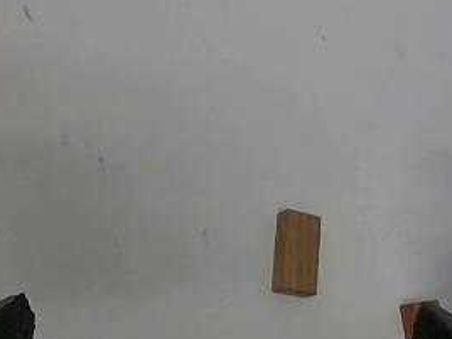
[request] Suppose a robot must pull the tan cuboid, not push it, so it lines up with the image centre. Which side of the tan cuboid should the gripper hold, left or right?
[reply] left
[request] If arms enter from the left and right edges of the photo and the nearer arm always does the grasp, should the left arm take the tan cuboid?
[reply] no
